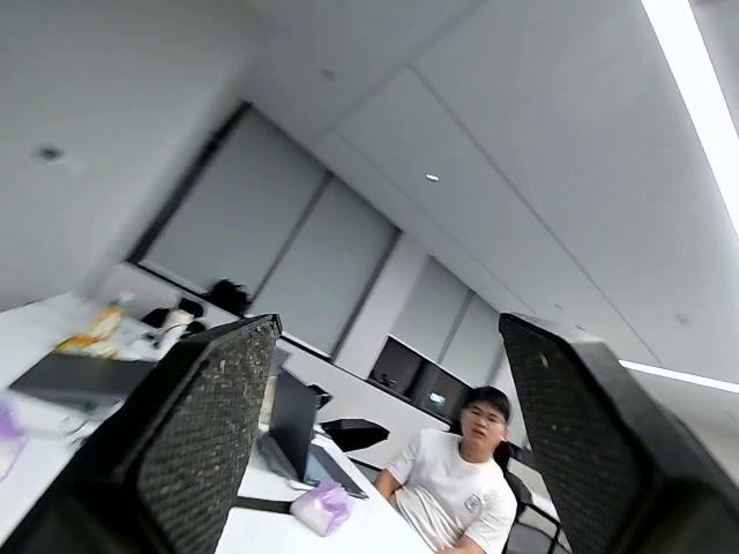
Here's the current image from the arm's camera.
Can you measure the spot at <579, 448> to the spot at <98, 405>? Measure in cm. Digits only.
95.0
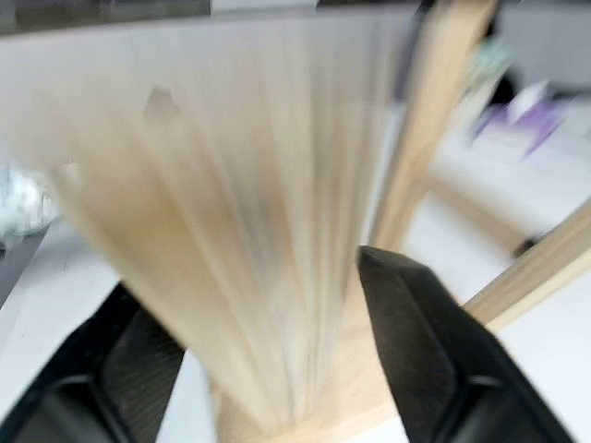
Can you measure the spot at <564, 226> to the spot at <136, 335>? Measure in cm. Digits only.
13.6
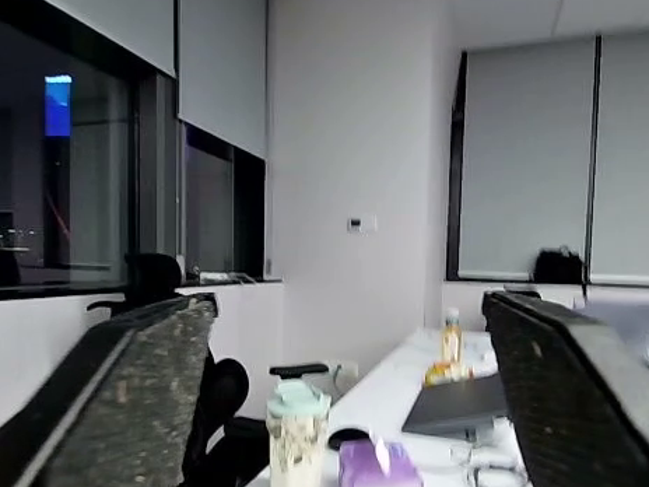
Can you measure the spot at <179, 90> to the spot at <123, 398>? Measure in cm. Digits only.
202.3
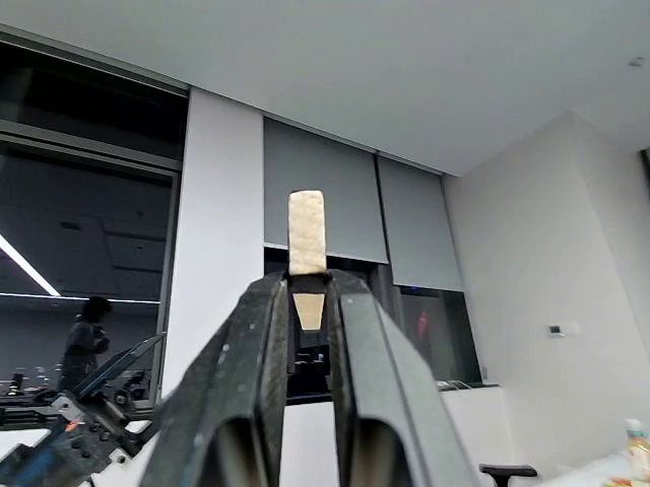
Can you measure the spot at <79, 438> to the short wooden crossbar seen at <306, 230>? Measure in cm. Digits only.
25.7
